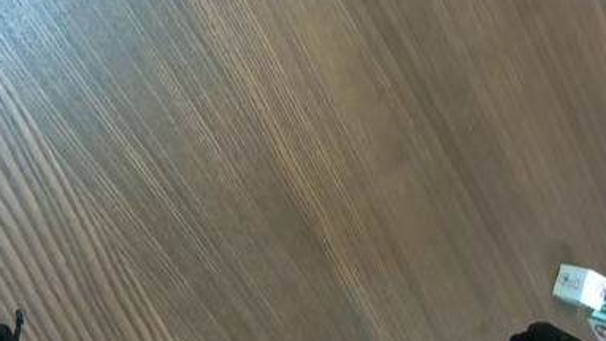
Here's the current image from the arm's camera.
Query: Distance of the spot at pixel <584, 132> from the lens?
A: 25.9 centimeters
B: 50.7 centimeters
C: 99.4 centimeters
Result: B
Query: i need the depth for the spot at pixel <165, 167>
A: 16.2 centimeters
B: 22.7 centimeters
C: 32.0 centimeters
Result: C
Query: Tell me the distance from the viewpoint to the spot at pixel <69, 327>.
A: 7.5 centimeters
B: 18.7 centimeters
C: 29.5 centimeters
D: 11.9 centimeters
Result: C
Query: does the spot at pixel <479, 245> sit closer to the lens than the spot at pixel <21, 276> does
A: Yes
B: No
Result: B
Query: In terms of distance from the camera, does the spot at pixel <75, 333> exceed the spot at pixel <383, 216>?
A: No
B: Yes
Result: A
